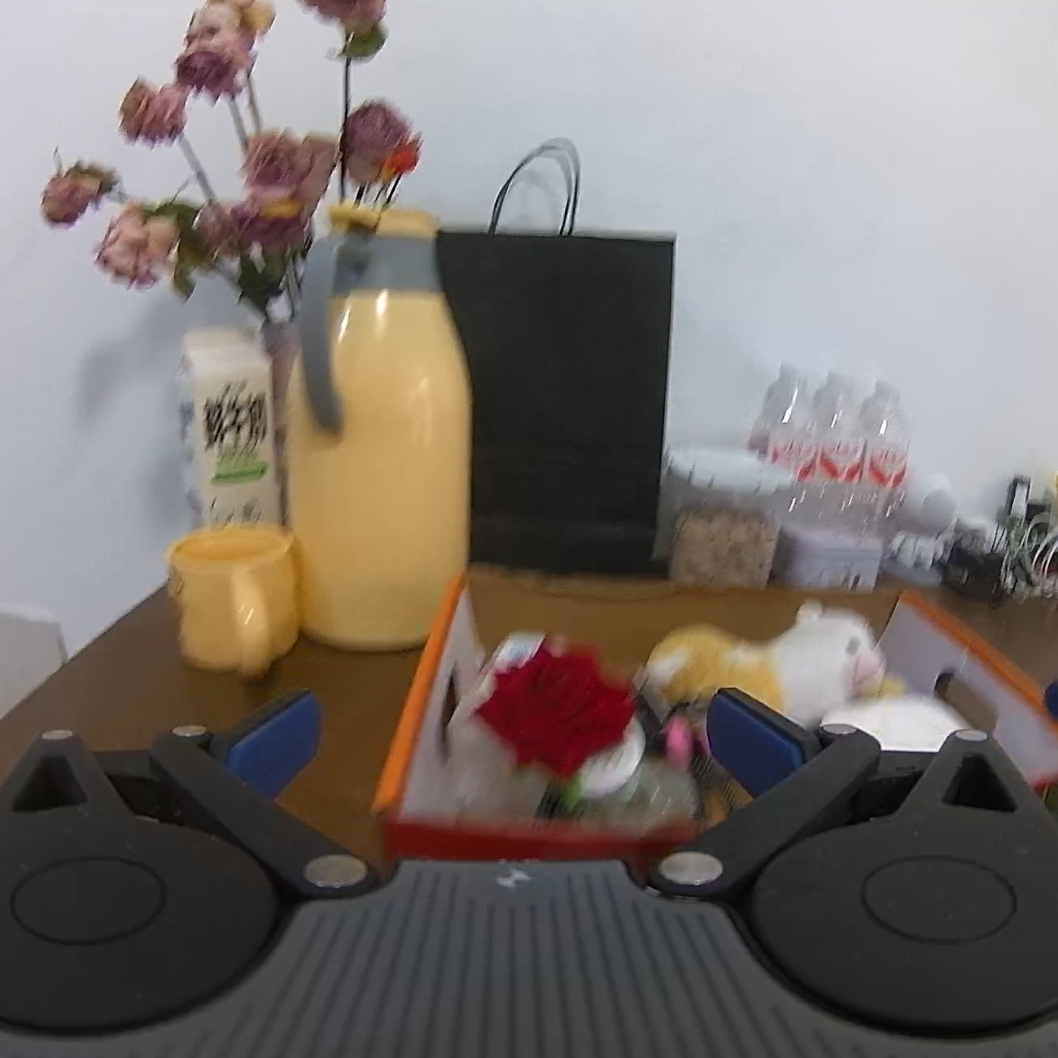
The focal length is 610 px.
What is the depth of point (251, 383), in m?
0.465
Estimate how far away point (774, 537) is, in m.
0.528
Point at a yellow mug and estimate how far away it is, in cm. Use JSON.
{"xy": [232, 585], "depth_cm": 34.9}
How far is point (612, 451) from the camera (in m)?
0.523
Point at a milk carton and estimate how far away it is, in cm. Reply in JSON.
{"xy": [227, 431], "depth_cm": 46.0}
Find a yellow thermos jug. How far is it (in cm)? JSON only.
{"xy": [381, 383], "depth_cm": 37.6}
